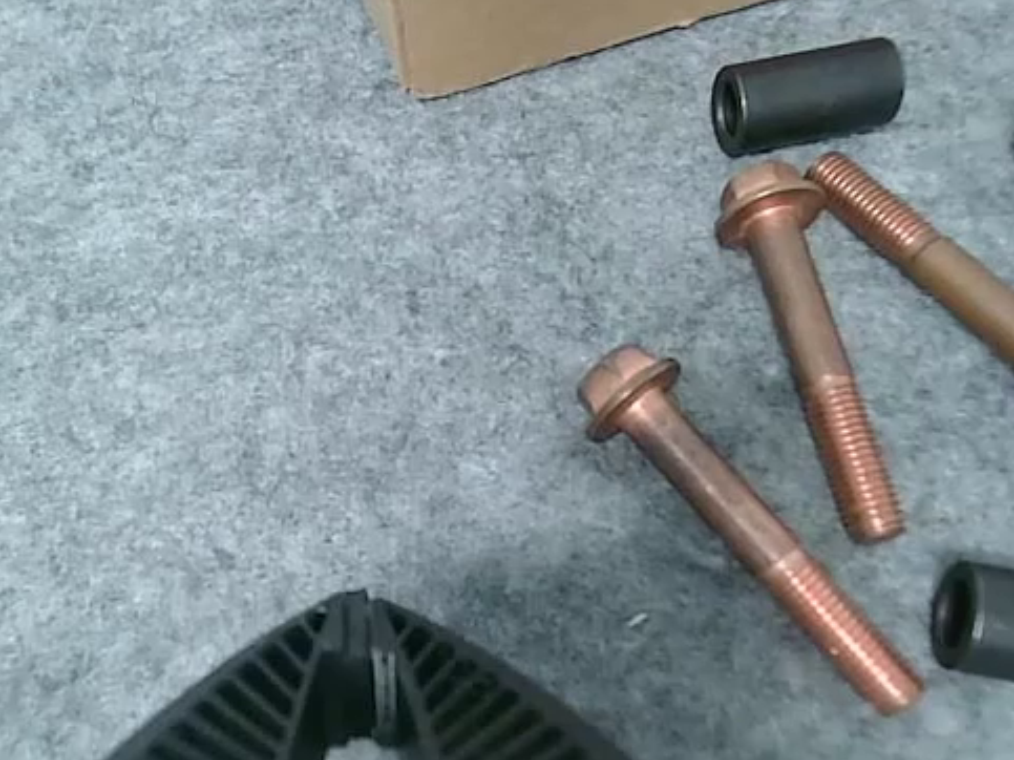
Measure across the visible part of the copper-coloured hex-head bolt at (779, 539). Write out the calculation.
Physical size ≈ 6.6 cm
Edge pixels: (596, 364), (883, 638)
Size in pixels = sqrt((883 - 596)^2 + (638 - 364)^2) = 397 px
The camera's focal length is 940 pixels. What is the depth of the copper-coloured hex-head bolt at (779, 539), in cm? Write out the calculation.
Distance from the camera = focal length * physical size / size in pixels = 940 * 6.6 / 397 = 15.6 cm
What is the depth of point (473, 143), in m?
0.213
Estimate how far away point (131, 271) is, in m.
0.204
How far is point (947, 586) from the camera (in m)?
0.158
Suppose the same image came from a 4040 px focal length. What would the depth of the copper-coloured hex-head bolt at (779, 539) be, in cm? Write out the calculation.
Distance from the camera = focal length * physical size / size in pixels = 4040 * 6.6 / 397 = 67.2 cm
